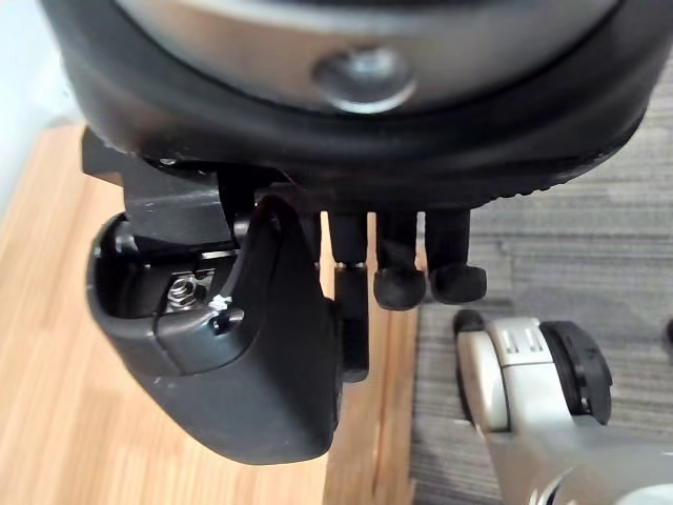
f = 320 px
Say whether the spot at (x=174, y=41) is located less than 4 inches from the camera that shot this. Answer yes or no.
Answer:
Yes.
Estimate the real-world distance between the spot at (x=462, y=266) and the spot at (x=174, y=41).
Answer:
4.7 inches.
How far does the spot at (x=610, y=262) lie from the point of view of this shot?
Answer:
22.4 inches.
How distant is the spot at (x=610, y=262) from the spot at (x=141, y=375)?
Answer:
28.7 inches.
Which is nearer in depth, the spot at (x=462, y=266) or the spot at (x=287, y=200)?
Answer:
The spot at (x=287, y=200).
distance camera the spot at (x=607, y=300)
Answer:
21.7 inches.
